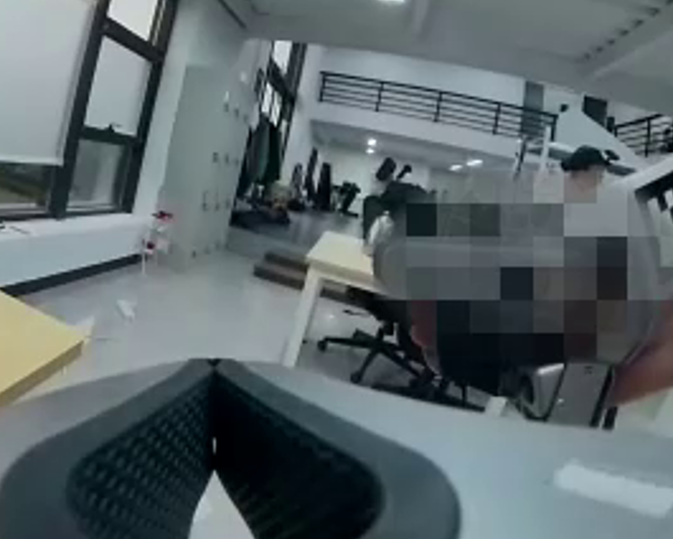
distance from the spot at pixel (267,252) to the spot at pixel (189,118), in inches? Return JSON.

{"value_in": 68.9}

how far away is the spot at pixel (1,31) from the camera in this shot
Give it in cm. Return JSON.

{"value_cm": 125.3}

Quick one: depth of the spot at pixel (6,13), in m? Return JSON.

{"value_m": 1.233}

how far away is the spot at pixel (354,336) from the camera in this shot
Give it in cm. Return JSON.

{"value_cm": 279.9}

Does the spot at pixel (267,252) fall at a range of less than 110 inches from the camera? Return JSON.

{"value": false}

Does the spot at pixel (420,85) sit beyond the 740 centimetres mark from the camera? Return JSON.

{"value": false}

